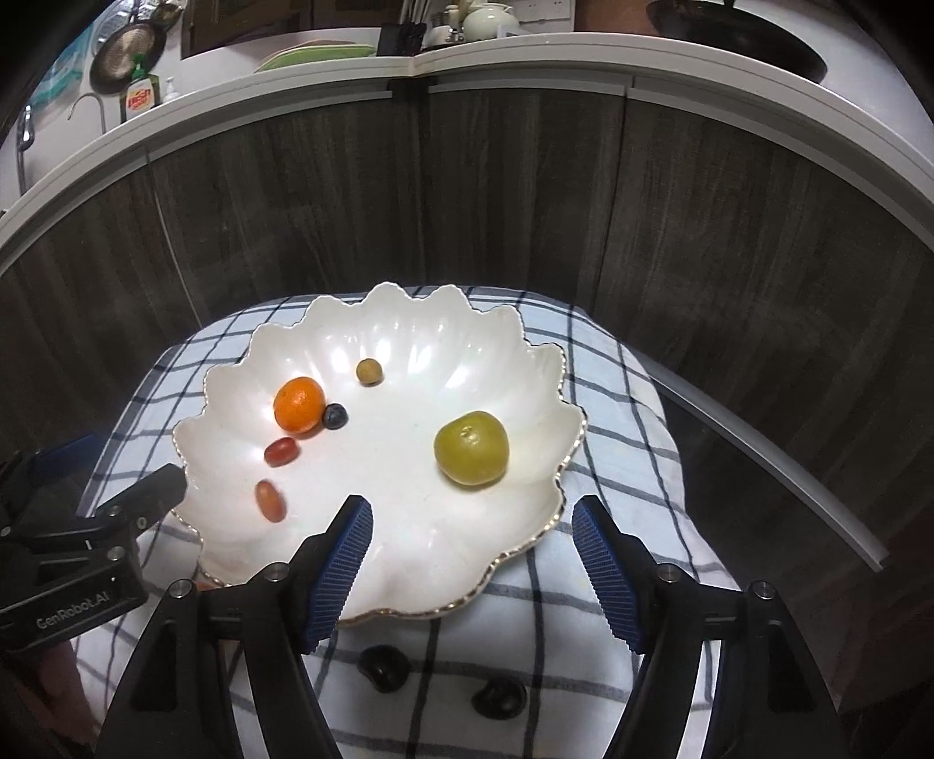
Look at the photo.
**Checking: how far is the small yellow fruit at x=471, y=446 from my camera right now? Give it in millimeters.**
It's 214 millimeters away.

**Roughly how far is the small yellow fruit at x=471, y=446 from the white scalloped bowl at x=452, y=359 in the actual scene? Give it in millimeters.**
They're about 111 millimeters apart.

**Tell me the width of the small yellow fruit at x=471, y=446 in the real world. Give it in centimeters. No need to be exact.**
I'd estimate 5 centimeters.

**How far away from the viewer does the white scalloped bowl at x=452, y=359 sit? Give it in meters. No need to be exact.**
About 0.30 meters.

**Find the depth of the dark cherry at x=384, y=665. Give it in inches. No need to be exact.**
6 inches, roughly.

